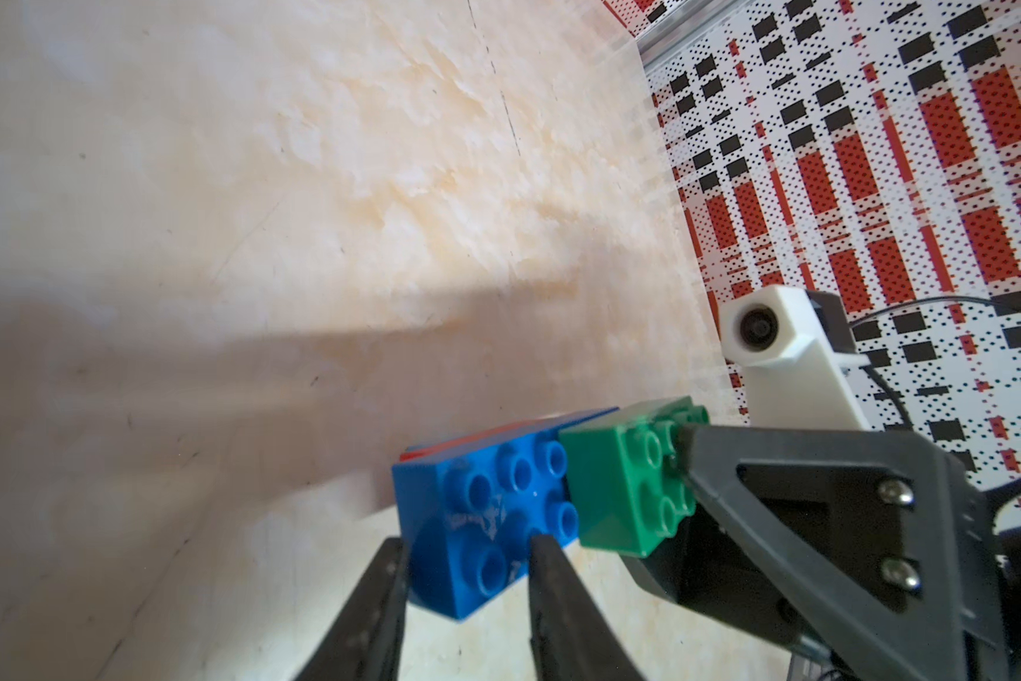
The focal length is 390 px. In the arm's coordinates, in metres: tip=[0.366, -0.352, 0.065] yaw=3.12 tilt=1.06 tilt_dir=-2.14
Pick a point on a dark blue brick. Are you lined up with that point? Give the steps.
Dark blue brick: at (482, 510)
Going straight down, the gripper lands at: (466, 556)
Error right in the image ≈ -0.002 m
Error up in the image ≈ 0.010 m
Image right, in the arm's axes = (cos(yaw), sin(yaw)) = (cos(3.12), sin(3.12)) = (-1.000, 0.022)
Image up, in the arm's axes = (-sin(yaw), cos(yaw)) = (-0.022, -1.000)
Move = error right × image right + error up × image up = -0.002 × (-1.000, 0.022) + 0.010 × (-0.022, -1.000) = (0.002, -0.010) m
Goal = tip + move = (0.366, -0.352) + (0.002, -0.010) = (0.368, -0.362) m
Length of the move = √(0.002² + (-0.010)²) = 0.010 m
Lined up (within 0.02 m)? 0.010 < 0.02, so yes
